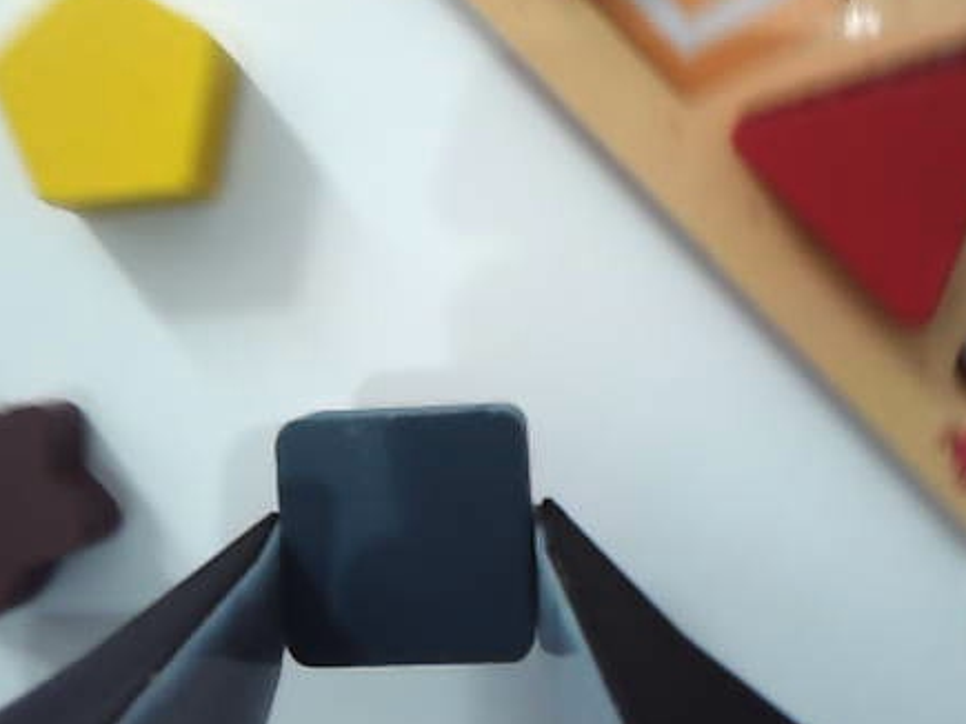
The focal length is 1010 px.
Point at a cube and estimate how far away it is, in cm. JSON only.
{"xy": [407, 534], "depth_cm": 12.1}
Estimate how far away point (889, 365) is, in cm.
14.0
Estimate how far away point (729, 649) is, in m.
0.151
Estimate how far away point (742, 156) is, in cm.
13.2
